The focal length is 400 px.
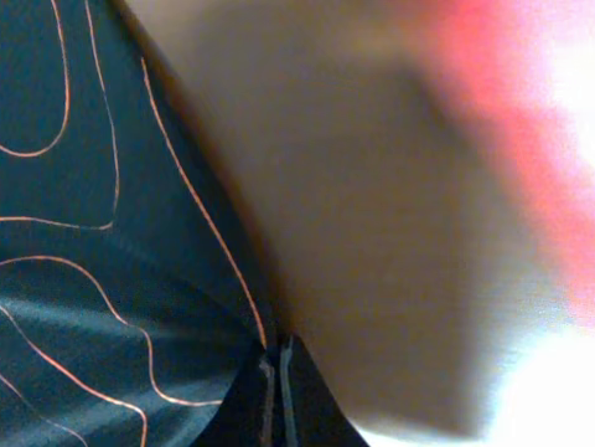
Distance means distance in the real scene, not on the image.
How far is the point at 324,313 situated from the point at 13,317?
108 millimetres

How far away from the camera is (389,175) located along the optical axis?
89 millimetres

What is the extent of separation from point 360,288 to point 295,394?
33mm

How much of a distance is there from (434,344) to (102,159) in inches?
4.04

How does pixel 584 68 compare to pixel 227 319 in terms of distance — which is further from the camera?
pixel 227 319

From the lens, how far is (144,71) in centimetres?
10.4

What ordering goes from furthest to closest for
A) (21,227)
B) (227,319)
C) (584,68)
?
1. (21,227)
2. (227,319)
3. (584,68)

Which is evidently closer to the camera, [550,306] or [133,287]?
[550,306]

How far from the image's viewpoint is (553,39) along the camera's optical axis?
0.08 metres

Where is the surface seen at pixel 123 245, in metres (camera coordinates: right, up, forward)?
(-0.052, -0.007, 0.118)

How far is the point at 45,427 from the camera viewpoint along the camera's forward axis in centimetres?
13.0

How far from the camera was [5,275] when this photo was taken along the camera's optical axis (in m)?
0.13

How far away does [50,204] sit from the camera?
0.12 metres

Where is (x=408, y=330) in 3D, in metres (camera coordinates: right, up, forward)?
(0.025, -0.024, 0.092)

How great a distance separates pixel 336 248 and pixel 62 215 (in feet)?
0.29

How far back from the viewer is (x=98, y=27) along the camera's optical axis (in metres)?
0.10

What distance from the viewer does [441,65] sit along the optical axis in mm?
84

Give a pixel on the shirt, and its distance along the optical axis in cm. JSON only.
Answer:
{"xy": [19, 224], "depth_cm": 12.9}

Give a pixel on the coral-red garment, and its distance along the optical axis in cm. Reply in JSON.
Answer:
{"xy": [527, 148], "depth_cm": 8.2}
